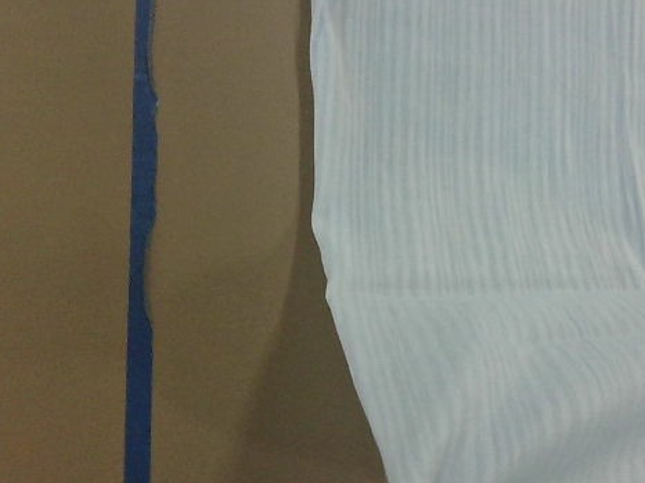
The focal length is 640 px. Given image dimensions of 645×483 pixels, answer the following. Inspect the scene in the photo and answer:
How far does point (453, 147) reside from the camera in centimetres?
28.3

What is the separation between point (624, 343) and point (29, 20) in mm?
278

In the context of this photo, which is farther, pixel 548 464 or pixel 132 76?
pixel 132 76

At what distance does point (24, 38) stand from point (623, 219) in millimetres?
272

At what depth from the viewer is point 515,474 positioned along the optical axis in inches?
8.01

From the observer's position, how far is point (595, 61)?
0.960 feet

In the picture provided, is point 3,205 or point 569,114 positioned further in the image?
point 569,114

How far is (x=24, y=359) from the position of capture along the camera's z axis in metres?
0.260

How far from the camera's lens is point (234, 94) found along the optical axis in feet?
0.901

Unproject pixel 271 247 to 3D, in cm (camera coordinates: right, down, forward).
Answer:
(-2.1, 0.2, 27.3)

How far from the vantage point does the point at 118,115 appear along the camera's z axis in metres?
0.269

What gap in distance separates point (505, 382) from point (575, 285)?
80mm

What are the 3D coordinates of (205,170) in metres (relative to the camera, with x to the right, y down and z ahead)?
(-0.049, -0.030, 0.272)

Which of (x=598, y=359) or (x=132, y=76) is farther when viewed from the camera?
(x=132, y=76)

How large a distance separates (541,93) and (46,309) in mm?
231

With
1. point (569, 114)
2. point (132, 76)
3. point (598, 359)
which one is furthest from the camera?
point (569, 114)

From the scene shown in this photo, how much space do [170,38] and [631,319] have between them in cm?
23.4

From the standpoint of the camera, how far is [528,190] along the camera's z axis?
0.286m

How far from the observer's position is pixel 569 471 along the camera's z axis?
22.2 cm

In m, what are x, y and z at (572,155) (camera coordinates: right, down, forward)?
(0.115, -0.040, 0.289)

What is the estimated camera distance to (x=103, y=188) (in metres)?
0.267

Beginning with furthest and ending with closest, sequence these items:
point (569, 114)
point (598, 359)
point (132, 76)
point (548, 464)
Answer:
1. point (569, 114)
2. point (132, 76)
3. point (598, 359)
4. point (548, 464)

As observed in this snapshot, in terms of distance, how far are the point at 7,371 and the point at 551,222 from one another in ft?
0.768
